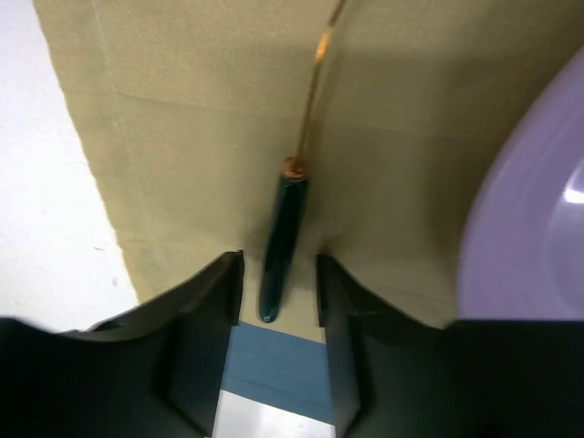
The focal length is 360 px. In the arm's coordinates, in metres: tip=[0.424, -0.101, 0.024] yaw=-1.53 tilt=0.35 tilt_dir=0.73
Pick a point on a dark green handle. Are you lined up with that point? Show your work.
Dark green handle: at (290, 196)
Where the gripper would land: (277, 262)
Gap right in the picture ≈ 0.006 m
Gap up in the picture ≈ 0.034 m
Picture right, in the arm's axes = (cos(yaw), sin(yaw)) = (cos(-1.53), sin(-1.53)) = (0.041, -0.999)
Picture up, in the arm's axes = (-sin(yaw), cos(yaw)) = (0.999, 0.041)
Move = gap right · picture right + gap up · picture up = 0.006 · (0.041, -0.999) + 0.034 · (0.999, 0.041) = (0.034, -0.005) m
Target = tip + move = (0.424, -0.101) + (0.034, -0.005) = (0.458, -0.106) m
Distance to move = √(0.034² + (-0.005)²) = 0.034 m
Lined up (within 0.02 m)? 0.034 ≥ 0.02, so no
